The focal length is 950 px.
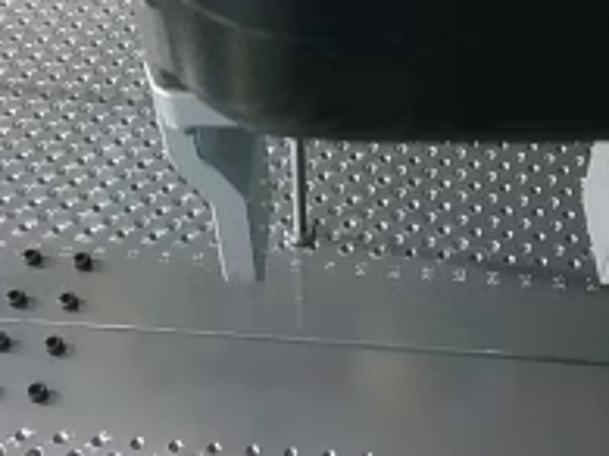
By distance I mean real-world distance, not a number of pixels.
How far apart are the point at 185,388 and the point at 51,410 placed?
0.071 m

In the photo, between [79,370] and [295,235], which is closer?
[79,370]

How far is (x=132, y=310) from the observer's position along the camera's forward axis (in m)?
0.558

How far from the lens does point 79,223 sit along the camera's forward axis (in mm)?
602

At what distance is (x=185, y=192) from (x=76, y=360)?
0.135m

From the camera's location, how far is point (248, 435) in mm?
506

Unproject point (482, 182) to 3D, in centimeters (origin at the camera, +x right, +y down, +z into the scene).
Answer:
(11.7, -3.0, 61.9)

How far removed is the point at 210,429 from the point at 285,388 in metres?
0.046

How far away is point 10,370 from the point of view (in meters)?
0.534

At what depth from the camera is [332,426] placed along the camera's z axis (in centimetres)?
50.9

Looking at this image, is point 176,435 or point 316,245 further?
point 316,245

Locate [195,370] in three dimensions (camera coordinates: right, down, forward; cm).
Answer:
(-6.0, 7.9, 53.3)

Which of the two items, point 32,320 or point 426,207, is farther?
point 426,207

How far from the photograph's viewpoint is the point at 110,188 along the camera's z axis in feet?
2.036

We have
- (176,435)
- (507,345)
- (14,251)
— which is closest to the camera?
(176,435)

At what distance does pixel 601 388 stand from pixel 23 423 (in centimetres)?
31.2

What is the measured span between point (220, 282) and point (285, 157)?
0.111 metres

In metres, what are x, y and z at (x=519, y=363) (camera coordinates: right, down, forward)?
(0.121, 0.077, 0.532)

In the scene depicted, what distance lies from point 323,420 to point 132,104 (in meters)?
0.280

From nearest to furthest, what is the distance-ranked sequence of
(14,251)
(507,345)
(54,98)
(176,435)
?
1. (176,435)
2. (507,345)
3. (14,251)
4. (54,98)

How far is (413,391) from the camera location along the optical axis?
52.1cm

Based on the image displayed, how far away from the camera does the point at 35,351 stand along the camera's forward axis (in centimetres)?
54.2

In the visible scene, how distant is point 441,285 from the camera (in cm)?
56.7
